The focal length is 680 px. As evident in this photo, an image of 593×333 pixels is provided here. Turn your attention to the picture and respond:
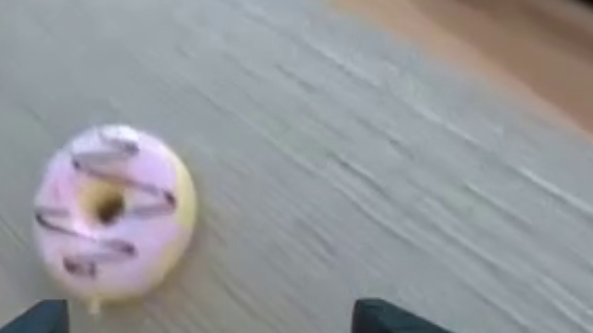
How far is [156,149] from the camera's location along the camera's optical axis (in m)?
0.31

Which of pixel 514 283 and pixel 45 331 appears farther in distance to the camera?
pixel 514 283

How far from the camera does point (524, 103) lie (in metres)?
0.31

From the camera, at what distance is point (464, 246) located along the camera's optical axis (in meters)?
0.29

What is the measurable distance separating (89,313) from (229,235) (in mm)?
77

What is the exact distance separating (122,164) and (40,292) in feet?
0.26

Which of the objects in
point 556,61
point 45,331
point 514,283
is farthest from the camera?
point 556,61

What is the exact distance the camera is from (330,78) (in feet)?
1.10

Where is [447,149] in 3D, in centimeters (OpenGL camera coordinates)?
(6.1, 0.6, -30.7)

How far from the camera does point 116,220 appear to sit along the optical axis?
0.975ft

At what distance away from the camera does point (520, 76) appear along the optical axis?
31.3 centimetres

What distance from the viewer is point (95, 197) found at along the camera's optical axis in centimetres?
30.4

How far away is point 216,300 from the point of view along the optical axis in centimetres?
30.1

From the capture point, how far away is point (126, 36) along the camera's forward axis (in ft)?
1.23

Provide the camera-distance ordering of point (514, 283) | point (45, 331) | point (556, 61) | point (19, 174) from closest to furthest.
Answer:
point (45, 331) < point (514, 283) < point (556, 61) < point (19, 174)

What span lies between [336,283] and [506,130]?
0.09 metres

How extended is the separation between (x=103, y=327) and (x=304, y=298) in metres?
0.10

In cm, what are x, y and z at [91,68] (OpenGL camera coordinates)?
(-11.4, 5.5, -37.2)

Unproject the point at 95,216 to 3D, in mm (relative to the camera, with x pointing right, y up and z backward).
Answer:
(-91, -23, -300)

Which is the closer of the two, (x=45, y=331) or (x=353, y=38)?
(x=45, y=331)

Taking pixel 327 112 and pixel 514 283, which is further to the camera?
pixel 327 112

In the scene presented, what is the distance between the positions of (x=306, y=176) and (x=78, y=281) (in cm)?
11.3

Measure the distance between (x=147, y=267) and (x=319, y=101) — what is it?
112 mm
